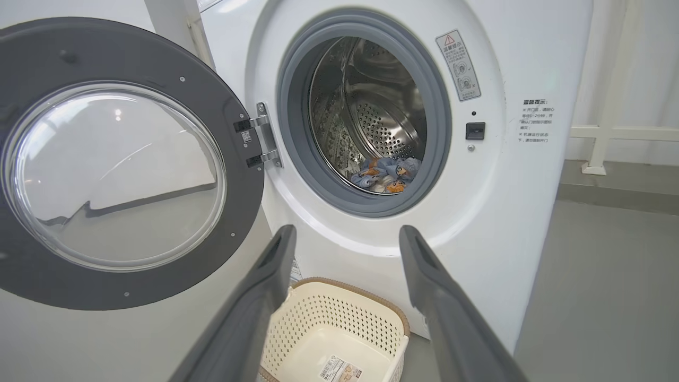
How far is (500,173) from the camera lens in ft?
1.037

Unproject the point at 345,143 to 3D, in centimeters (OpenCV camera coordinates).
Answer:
(2.0, -14.1, 75.8)

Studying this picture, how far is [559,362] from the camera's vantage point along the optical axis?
0.465 meters

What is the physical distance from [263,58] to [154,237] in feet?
1.197

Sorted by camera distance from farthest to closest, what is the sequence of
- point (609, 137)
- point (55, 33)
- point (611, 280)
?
point (609, 137) > point (611, 280) > point (55, 33)

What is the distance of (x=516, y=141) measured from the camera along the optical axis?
0.951 feet

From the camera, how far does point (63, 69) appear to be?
0.320 meters

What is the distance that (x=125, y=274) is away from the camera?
1.362ft

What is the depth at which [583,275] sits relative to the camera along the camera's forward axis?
63.0 centimetres

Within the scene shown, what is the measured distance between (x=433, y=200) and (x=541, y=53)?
0.738ft

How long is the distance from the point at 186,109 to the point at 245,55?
0.141 metres

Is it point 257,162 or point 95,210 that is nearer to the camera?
point 95,210

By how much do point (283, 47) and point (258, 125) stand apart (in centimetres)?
15.8

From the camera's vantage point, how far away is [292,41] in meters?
0.415

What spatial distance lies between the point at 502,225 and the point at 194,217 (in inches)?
19.52

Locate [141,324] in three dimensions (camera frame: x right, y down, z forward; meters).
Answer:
(-0.559, 0.375, 0.714)

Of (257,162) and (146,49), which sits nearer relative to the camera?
(146,49)

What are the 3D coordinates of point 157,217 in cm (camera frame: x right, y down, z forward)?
(-30.5, 4.3, 43.0)

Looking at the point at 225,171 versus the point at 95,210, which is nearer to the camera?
the point at 95,210

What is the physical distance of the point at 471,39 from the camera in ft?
0.929

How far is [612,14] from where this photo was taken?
2.309ft

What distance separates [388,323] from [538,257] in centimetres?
29.5

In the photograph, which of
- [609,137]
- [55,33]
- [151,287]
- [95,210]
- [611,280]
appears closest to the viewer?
[55,33]
